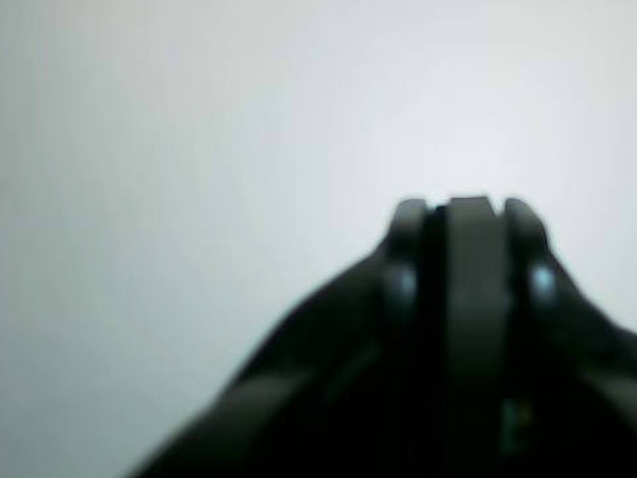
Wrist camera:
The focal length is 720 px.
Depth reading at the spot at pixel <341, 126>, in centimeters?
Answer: 20.8
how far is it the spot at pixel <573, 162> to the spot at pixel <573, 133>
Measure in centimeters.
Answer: 0.9
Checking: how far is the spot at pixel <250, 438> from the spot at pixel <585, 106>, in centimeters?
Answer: 16.6
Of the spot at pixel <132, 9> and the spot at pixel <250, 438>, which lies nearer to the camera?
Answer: spot at pixel <250, 438>
